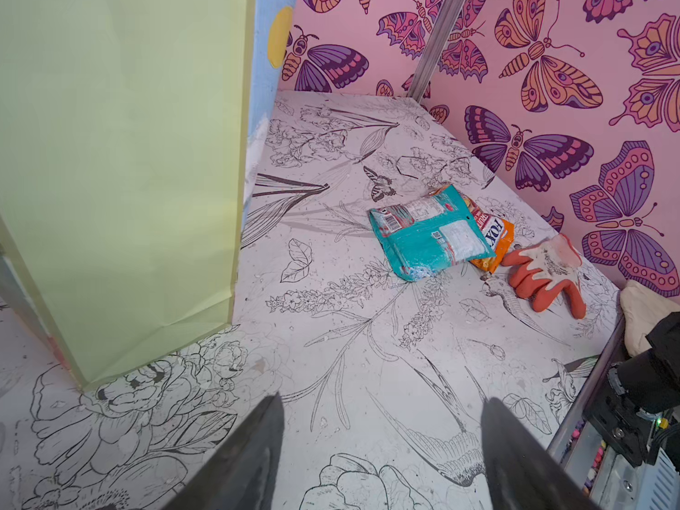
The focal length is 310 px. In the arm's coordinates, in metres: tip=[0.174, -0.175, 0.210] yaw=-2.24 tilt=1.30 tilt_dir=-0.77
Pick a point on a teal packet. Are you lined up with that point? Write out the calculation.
Teal packet: at (427, 231)
Where the gripper would land if it went straight down: below the image
Offset right in the image ≈ 0.140 m
Offset up in the image ≈ 0.305 m
Image right, in the arm's axes = (cos(yaw), sin(yaw)) = (cos(-2.24), sin(-2.24)) = (-0.620, -0.784)
Image up, in the arm's axes = (-sin(yaw), cos(yaw)) = (0.784, -0.620)
Move = offset right × image right + offset up × image up = 0.140 × (-0.620, -0.784) + 0.305 × (0.784, -0.620) = (0.152, -0.299) m
Target = tip + move = (0.174, -0.175) + (0.152, -0.299) = (0.326, -0.474) m
Length of the move = √(0.152² + (-0.299)²) = 0.335 m
Lined up (within 0.02 m)? 0.335 ≥ 0.02, so no
